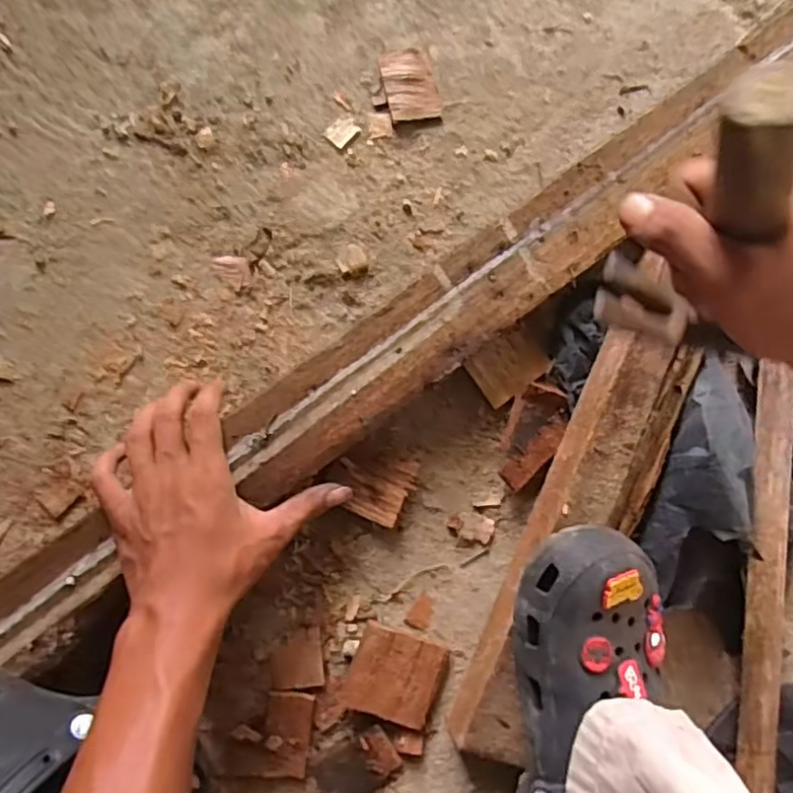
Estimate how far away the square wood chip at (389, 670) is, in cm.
46.7
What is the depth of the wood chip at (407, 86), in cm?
49.5
